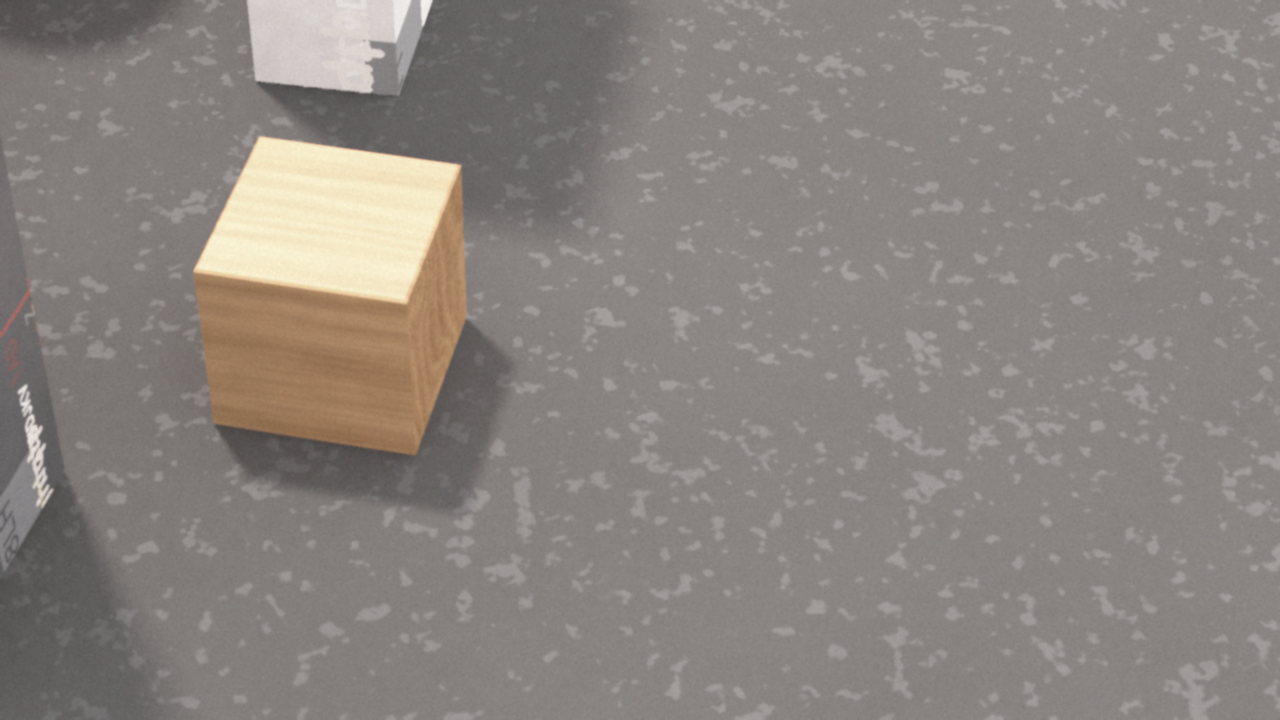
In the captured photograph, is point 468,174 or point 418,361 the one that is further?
point 468,174

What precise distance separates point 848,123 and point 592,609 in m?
0.172

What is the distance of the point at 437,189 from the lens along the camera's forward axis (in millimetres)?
556

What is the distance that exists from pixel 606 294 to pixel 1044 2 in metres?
0.164

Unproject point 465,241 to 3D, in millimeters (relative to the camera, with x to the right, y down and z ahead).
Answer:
(-41, -28, 613)

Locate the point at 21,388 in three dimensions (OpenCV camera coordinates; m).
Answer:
(-0.125, 0.006, 0.525)

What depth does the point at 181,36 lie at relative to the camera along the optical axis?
2.194ft

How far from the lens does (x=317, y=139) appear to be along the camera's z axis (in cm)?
63.9

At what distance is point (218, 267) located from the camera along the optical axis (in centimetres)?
53.6

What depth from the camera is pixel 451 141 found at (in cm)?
64.0

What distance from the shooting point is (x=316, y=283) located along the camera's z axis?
533mm

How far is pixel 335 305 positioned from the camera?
0.535 metres

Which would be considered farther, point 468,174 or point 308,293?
point 468,174

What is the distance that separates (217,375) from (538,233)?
0.095 meters

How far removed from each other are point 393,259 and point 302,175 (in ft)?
0.112

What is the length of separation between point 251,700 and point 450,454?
0.252 feet

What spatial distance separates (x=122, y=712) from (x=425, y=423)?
96mm

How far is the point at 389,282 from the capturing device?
0.534 metres

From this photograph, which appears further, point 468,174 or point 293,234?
point 468,174

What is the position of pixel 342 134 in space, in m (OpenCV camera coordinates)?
(-0.073, -0.056, 0.641)

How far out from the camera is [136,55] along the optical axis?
663mm
